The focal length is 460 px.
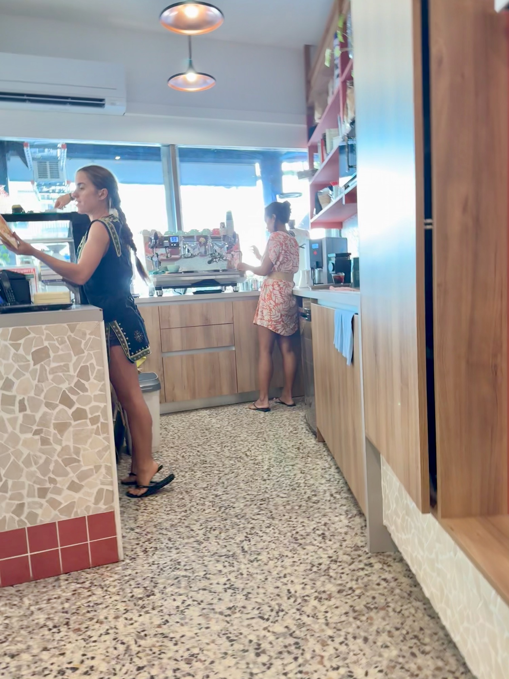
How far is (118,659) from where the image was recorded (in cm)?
113

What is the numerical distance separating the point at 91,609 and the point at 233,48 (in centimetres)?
411

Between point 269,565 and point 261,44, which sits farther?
point 261,44

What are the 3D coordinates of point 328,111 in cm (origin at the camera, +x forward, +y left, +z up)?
(323, -52, 158)

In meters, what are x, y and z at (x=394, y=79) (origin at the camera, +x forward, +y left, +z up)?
(1.04, -0.31, 0.58)

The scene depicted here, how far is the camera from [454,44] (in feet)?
2.92

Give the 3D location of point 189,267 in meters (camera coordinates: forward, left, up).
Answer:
(3.53, 0.50, 0.55)

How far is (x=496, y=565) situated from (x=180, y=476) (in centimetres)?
166

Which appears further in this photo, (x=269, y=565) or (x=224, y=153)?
(x=224, y=153)

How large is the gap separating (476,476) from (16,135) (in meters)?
3.78

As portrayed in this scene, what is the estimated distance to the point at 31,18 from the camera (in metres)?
3.39

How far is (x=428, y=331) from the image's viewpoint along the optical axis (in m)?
1.01

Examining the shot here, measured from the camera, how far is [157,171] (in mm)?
4031

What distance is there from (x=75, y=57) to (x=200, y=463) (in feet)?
10.5

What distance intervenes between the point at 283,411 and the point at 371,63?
7.86 feet

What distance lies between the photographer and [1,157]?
357 centimetres

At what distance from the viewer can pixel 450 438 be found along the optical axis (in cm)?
97

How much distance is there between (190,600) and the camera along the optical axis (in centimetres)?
134

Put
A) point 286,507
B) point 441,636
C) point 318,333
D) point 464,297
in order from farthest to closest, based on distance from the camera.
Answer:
point 318,333 > point 286,507 > point 441,636 > point 464,297

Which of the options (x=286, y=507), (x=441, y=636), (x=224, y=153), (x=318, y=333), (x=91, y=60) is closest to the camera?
(x=441, y=636)

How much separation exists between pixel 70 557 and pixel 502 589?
1.29m

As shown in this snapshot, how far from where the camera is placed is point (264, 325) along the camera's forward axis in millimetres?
3303

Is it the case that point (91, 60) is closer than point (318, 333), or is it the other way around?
point (318, 333)
